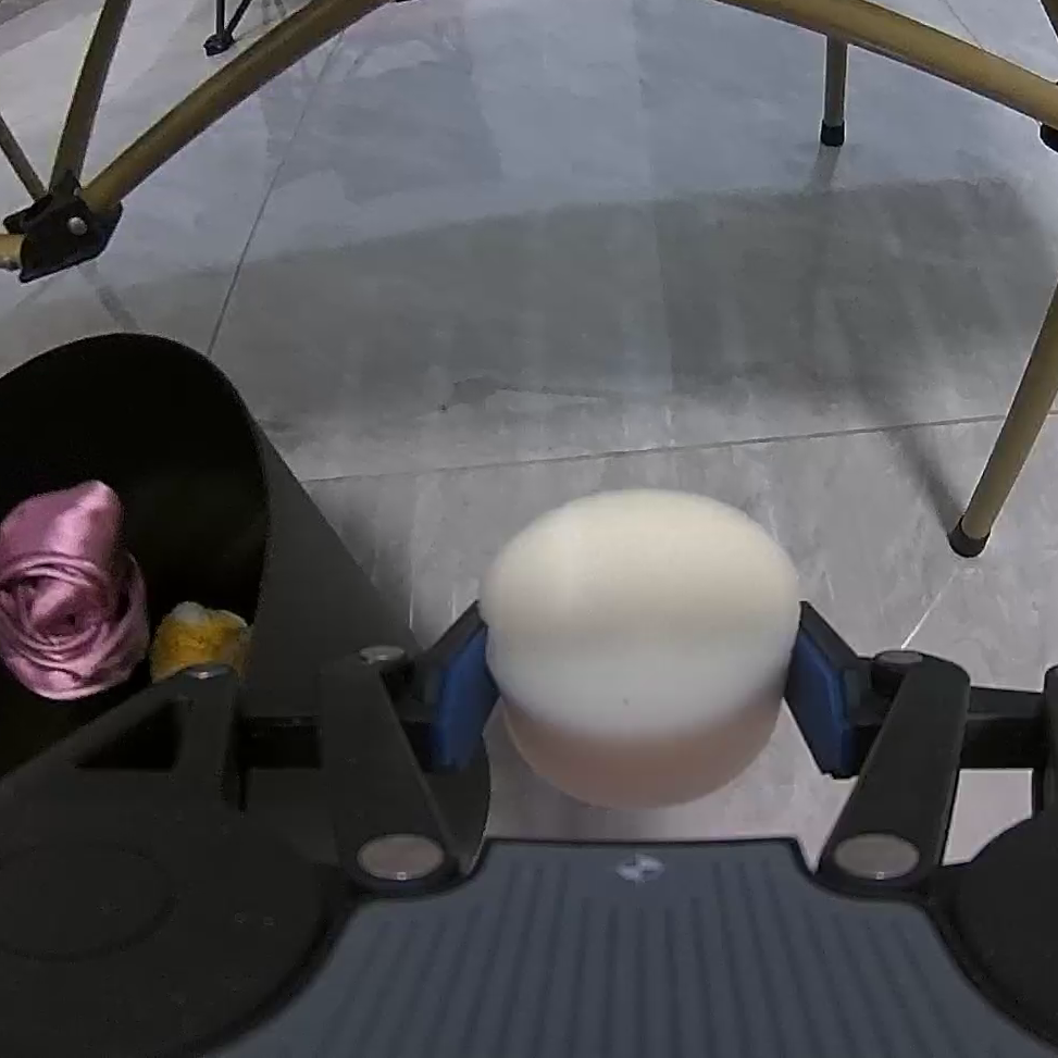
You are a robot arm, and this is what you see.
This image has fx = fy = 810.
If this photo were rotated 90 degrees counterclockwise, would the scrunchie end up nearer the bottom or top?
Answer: Bottom
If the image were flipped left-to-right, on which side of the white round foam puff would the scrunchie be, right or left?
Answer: Right
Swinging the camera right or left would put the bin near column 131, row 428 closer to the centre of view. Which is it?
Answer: Left
